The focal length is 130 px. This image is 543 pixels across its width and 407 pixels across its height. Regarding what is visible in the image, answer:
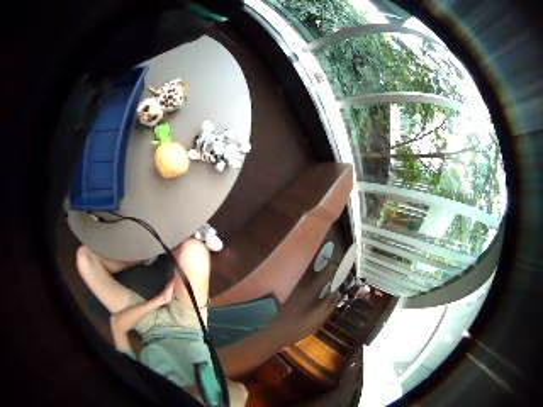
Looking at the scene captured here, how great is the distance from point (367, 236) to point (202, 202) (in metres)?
3.66

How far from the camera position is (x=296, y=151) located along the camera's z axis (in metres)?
1.24

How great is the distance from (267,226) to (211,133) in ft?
2.34

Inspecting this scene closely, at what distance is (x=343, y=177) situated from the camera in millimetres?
984

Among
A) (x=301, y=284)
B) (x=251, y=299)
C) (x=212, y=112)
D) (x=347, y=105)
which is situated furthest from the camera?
(x=301, y=284)

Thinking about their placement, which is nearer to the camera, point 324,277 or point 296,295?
point 296,295

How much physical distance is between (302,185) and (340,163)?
42.7 centimetres

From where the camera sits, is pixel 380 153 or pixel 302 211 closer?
pixel 302 211

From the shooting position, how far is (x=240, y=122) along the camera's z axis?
42.0cm

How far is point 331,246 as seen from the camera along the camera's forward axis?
89.43 inches

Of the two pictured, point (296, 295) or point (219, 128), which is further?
point (296, 295)

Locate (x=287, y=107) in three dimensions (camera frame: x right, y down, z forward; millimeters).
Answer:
(117, -858, 1082)

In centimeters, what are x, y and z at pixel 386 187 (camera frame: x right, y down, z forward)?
(150.1, -11.9, 138.9)

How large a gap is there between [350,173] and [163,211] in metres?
1.30

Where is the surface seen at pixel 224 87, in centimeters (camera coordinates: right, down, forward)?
(-18.2, -39.1, 34.8)

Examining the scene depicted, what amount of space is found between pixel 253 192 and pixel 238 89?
76.2 cm

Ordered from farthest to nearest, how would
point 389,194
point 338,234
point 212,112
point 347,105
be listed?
point 338,234 > point 389,194 > point 347,105 > point 212,112

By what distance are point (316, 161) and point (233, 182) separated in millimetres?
1234

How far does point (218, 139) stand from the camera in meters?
0.33

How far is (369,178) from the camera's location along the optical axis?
1.55 metres

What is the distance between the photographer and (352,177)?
1.10 m

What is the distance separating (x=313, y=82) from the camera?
79.8cm

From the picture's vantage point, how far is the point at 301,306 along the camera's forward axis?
2336 mm
